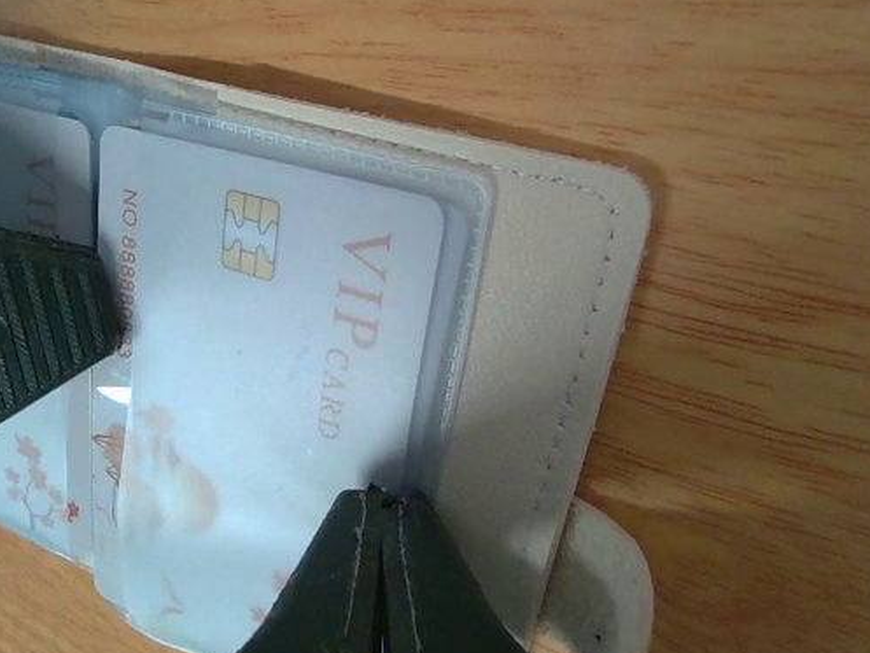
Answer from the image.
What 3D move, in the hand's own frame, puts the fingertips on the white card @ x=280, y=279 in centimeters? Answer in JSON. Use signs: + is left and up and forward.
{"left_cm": 1.4, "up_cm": 3.3, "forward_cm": 1.1}
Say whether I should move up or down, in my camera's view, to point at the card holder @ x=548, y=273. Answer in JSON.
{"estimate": "up"}
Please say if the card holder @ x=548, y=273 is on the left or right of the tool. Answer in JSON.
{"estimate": "right"}
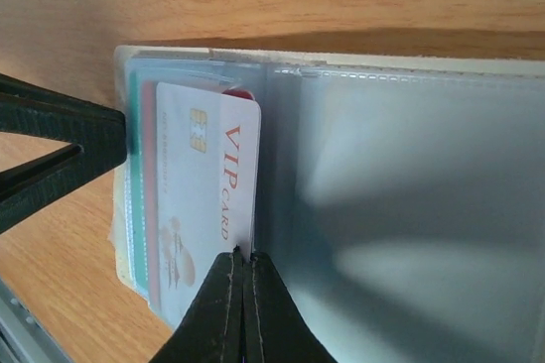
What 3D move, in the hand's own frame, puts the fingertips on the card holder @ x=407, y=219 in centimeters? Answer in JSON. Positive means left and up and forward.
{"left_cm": -3.7, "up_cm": 1.7, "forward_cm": -0.1}
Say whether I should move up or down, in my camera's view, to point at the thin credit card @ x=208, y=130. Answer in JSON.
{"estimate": "up"}
